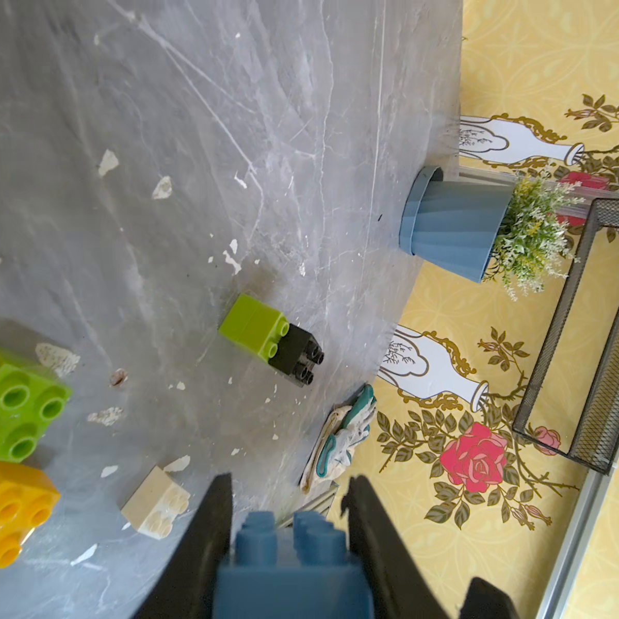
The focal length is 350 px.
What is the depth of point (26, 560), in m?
0.177
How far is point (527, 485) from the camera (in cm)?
65.8
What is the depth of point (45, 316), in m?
0.147
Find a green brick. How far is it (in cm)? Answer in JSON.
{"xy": [255, 325], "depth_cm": 23.7}
